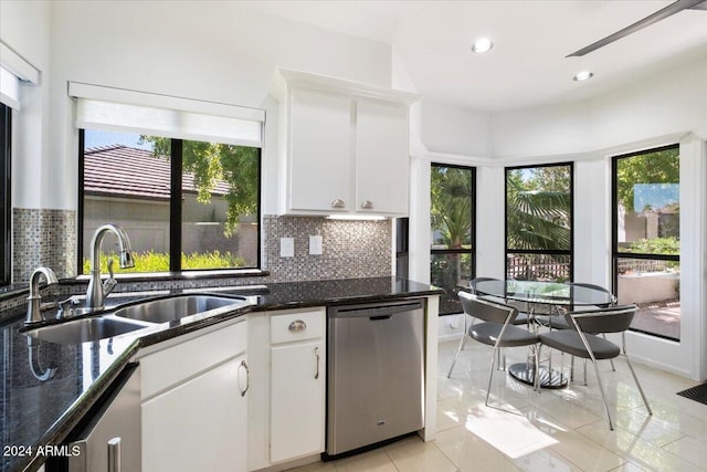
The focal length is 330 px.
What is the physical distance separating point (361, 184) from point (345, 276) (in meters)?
0.73

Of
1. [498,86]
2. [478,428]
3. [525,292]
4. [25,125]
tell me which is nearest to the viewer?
[25,125]

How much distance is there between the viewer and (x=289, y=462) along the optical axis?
1.83m

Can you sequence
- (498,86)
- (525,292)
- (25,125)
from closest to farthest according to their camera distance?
(25,125)
(525,292)
(498,86)

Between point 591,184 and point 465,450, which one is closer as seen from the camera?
point 465,450

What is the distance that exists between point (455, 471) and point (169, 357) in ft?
5.23

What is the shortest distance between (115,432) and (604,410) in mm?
3004

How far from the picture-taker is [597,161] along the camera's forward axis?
12.4 feet

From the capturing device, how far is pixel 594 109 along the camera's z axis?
3.77 meters

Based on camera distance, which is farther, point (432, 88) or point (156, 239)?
point (432, 88)

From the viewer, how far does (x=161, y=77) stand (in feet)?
6.91

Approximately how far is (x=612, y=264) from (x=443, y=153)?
2.24 metres

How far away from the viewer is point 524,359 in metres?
3.47

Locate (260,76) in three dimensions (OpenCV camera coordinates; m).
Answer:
(-0.65, -1.11, 2.35)

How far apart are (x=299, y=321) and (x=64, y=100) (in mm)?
1846

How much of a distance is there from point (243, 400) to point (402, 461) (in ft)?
3.21

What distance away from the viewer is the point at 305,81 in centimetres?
205

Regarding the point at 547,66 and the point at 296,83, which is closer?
the point at 296,83

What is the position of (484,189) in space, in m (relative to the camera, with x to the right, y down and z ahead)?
(1.69, -0.60, 4.32)

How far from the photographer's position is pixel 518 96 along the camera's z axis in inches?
150

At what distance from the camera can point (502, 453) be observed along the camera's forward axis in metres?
1.97

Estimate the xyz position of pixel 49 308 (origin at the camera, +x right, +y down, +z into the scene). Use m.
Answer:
(-1.33, 0.32, 1.47)

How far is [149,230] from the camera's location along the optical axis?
220 centimetres
